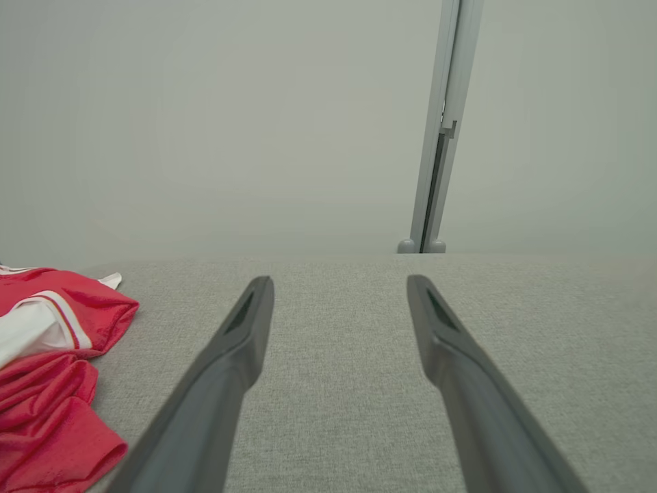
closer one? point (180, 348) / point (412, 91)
point (180, 348)

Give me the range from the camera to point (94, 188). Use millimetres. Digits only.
725

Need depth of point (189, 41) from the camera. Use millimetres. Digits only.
613

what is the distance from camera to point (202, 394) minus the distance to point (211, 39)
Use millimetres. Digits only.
-549

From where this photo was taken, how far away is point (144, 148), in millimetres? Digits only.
694

